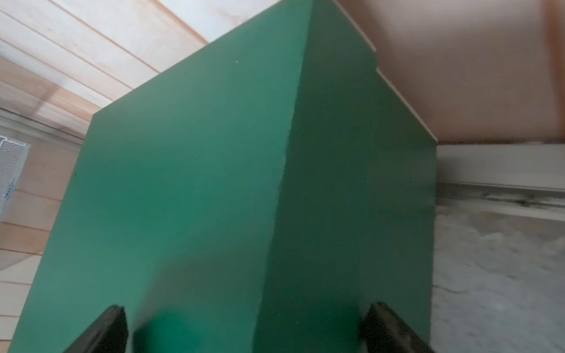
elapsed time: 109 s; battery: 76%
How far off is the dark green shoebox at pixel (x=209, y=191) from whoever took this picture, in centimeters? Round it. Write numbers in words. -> ten centimetres
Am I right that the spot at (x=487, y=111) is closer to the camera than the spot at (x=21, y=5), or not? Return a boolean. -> true
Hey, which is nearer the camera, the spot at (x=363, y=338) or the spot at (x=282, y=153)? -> the spot at (x=282, y=153)
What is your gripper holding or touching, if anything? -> Apparently the green box
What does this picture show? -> A close-up view of a large, plain dark green box in front of pale wooden boards, with dark gripper tips at the bottom edge.
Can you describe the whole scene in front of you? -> A plain green box with smooth sides fills much of the view, and two dark, blurry gripper tips show along the bottom edge. Behind it are pale wooden boards, with a light-coloured strip and a mottled grey surface on the right.
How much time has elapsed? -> 109 s
